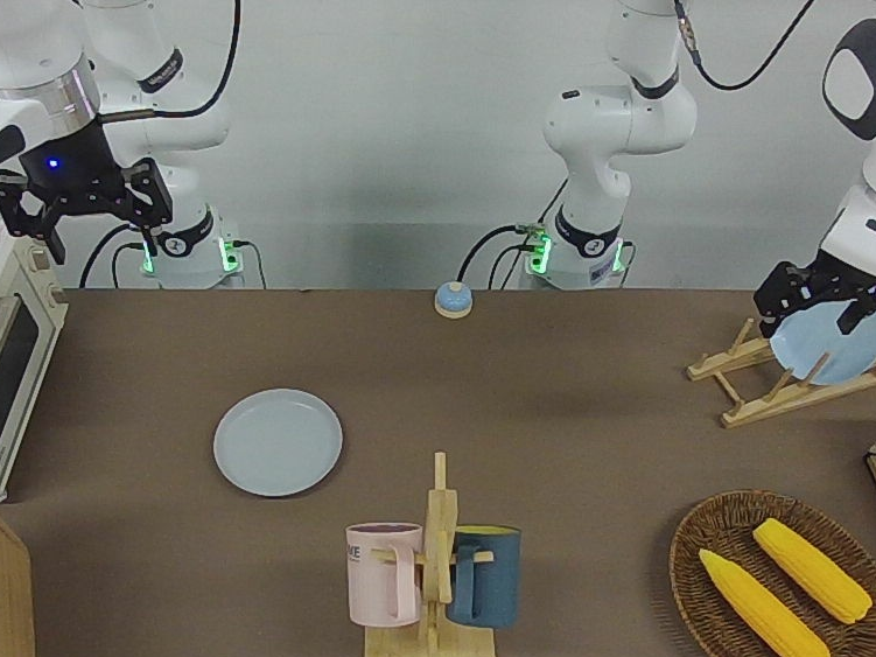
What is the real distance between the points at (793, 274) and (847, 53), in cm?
20.6
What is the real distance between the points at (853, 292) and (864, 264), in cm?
14.0
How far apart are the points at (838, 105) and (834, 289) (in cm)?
18.5
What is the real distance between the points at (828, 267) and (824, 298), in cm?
4.5
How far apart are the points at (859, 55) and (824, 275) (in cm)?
20.9
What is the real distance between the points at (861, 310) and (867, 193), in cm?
19.3
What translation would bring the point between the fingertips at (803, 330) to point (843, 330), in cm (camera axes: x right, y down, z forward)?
4.3, 0.1, -0.8
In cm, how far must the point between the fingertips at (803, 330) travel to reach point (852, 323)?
4.9
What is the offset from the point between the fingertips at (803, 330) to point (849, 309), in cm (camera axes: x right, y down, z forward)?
4.2, -2.2, -1.9
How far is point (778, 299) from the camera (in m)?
0.762
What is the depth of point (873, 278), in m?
0.707
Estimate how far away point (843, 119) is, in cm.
65.0
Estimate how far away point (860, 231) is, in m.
0.643
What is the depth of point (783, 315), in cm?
78.6
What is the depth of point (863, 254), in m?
0.638
